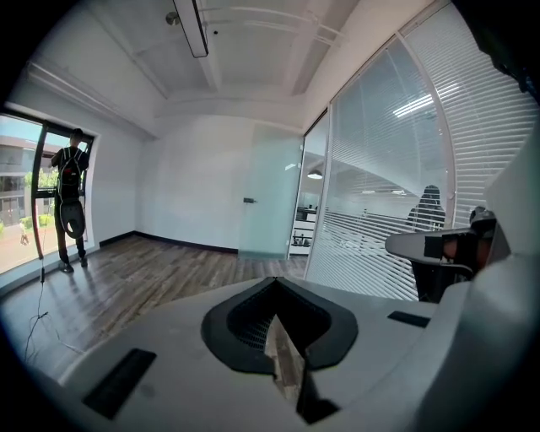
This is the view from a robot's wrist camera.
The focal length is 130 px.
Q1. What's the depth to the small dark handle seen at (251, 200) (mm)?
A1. 2041

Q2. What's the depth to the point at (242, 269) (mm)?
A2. 1729

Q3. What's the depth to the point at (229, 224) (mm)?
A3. 2136

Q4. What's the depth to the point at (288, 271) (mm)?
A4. 1855

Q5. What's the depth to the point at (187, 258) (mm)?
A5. 1693

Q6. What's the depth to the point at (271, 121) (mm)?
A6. 2070

